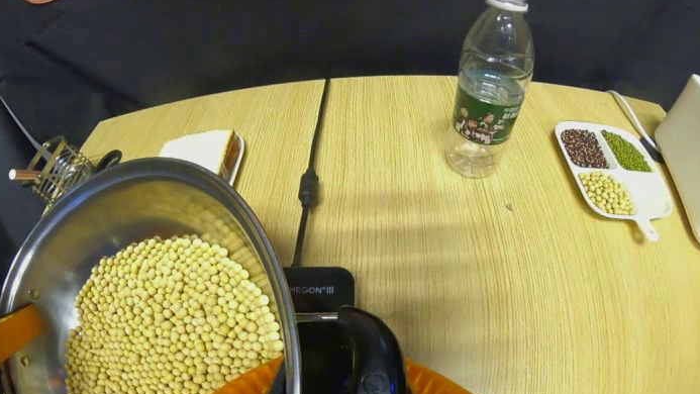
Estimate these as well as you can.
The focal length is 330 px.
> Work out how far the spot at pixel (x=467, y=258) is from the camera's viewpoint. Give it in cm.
Around 31.0 cm.
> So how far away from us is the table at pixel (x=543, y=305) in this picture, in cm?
26.4 cm.
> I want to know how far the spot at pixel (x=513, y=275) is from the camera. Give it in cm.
Roughly 29.0 cm from the viewpoint.
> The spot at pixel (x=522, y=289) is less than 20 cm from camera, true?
no
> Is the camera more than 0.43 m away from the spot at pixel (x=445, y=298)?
no
